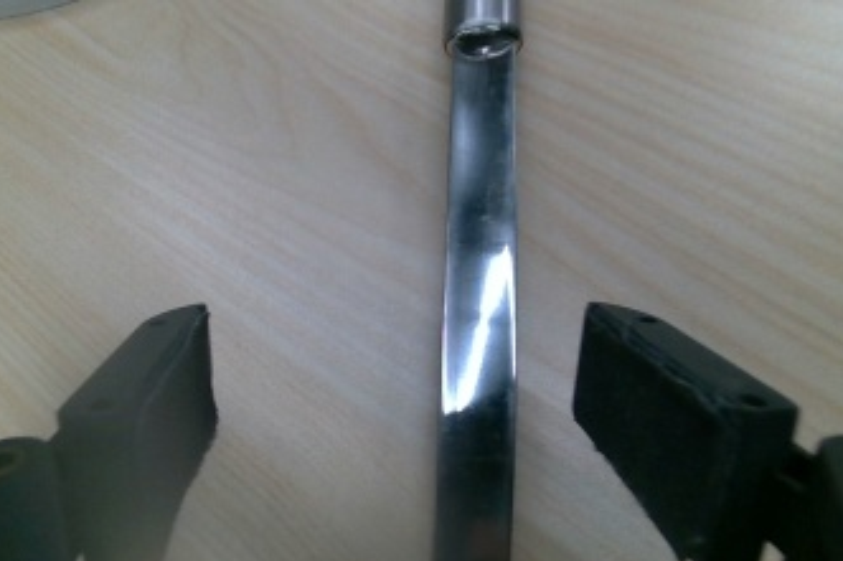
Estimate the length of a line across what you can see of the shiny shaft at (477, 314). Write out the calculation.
Actual size ≈ 1.7 cm
Opposite edges: (445, 314), (514, 315)
Size in the image = √((514 − 445)² + (315 − 314)²) = 69 px
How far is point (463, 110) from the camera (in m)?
0.153
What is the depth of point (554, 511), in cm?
12.4
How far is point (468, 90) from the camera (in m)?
0.154
